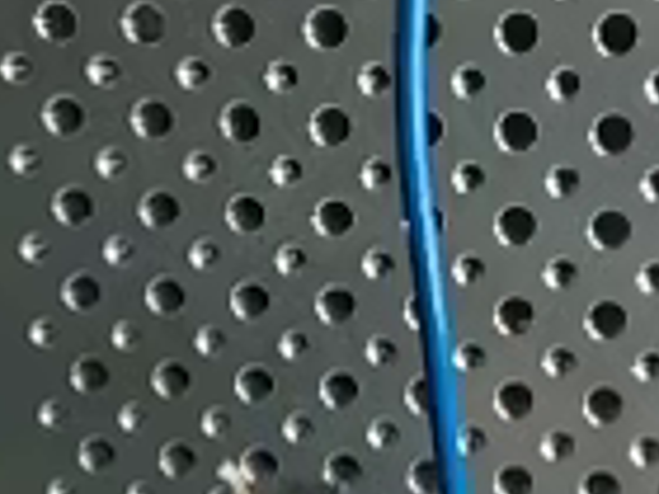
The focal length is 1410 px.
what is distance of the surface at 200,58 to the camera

around 12.2 in

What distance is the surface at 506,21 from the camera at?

around 11.6 in

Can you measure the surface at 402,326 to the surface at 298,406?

around 1.3 in

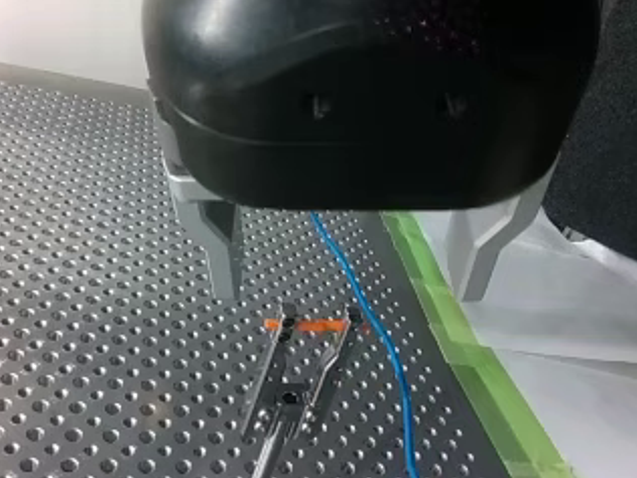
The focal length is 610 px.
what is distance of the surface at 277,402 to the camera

around 9.2 in

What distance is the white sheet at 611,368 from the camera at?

around 21.8 in

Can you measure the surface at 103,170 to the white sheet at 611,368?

around 19.9 in

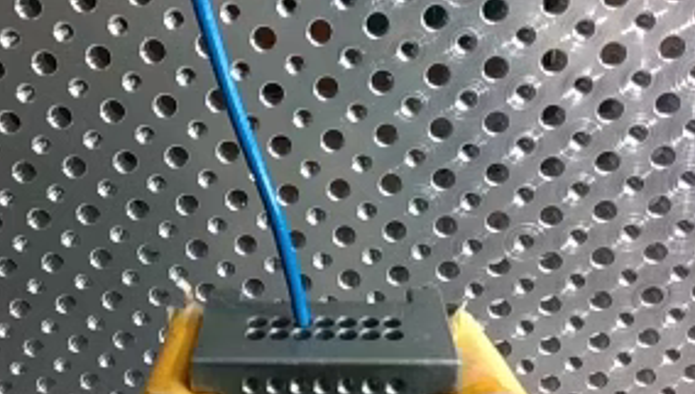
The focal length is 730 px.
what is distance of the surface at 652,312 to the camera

around 12.1 in

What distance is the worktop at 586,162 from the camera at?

around 11.1 in

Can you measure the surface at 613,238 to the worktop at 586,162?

around 1.4 in

